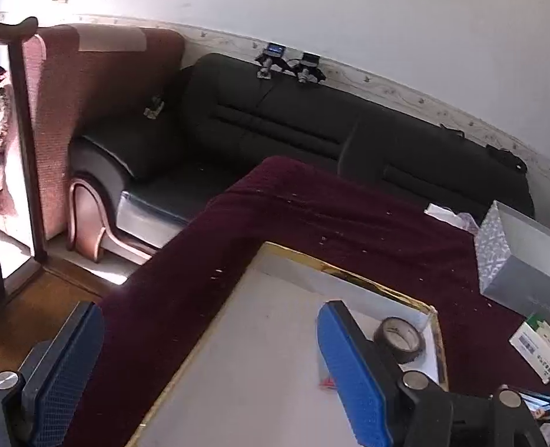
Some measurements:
The distance from the camera to point (7, 319) comes out to 48.1 centimeters.
Depth-wise, of point (428, 193) and point (74, 32), the nearer is point (74, 32).
Given point (509, 218) and point (160, 112), the farther one from the lens is point (160, 112).
The camera is separated from point (463, 347) by 41.2 centimeters.
The vector from point (428, 193) to point (160, 112) has a length of 124.9 centimeters.
Point (440, 77) is at a depth of 153.9 centimeters.
The real-world distance between point (509, 218) and point (463, 347) is approximately 35.7 centimeters.
